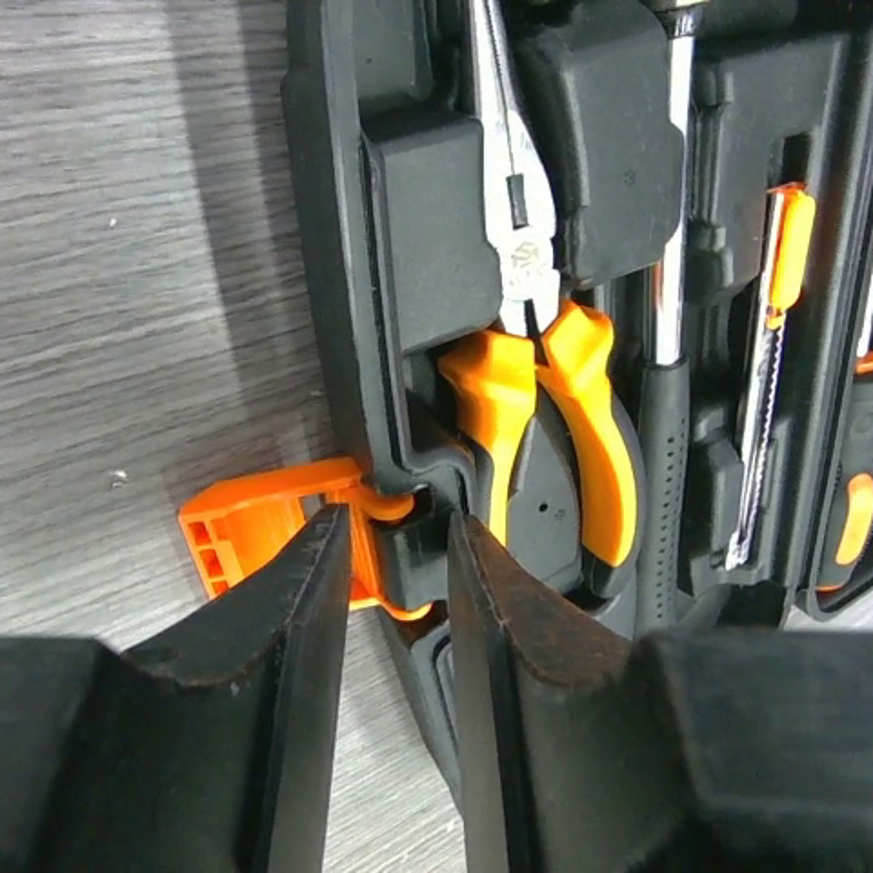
Looking at the gripper, you'd find the orange latch located at x=242, y=519 off to the left in this shot.
The black tool case located at x=795, y=80 is offset from the orange latch located at x=242, y=519, in the camera's directions, by 0.12 m right, 0.10 m up and 0.01 m forward.
